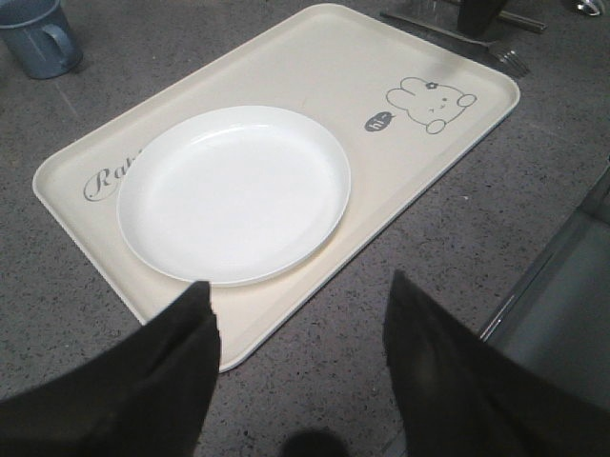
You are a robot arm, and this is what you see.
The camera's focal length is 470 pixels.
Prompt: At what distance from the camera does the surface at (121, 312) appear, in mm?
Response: 330

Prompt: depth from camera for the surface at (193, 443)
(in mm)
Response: 97

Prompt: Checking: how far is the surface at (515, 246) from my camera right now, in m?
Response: 0.335

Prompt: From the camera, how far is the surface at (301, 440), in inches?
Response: 10.6

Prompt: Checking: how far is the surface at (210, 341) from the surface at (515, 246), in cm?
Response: 28.8

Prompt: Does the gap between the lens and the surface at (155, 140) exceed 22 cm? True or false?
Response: true

